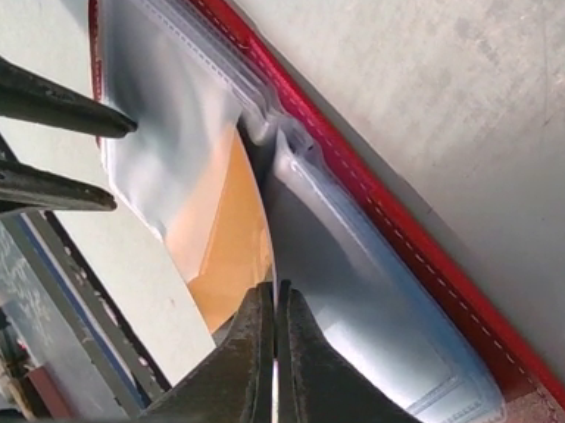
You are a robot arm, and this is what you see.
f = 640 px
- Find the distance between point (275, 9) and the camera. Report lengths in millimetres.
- 130 millimetres
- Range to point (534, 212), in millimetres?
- 102 millimetres
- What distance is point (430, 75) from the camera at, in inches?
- 4.2 inches
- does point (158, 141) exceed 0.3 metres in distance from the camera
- no
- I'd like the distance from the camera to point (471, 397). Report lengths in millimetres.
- 123 millimetres
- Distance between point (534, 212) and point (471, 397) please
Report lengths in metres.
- 0.042 metres
